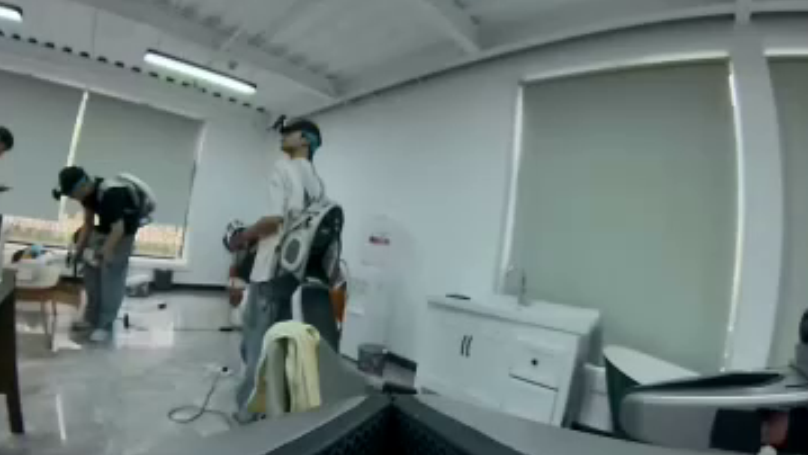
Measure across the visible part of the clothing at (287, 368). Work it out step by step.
Physical size ~ 15.7 cm
Endpoints: (259, 368), (318, 368)
Size in pixels = 318 - 259 = 59 px
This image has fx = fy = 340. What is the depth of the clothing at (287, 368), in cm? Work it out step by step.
Depth = focal length * physical size / size in pixels = 340 * 15.7 / 59 = 90.5 cm
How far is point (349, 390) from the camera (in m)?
1.015
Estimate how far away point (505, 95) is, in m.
2.537
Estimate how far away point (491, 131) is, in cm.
258.6
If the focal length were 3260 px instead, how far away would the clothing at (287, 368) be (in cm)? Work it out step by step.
Depth = focal length * physical size / size in pixels = 3260 * 15.7 / 59 = 867.5 cm
